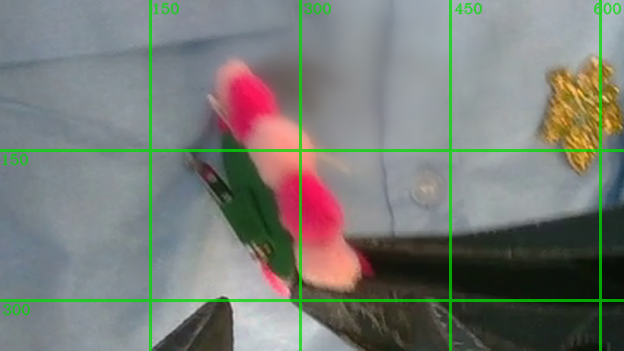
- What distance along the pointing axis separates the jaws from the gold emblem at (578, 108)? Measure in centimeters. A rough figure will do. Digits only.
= 12
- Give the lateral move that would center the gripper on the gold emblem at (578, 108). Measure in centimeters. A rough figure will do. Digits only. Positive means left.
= -10
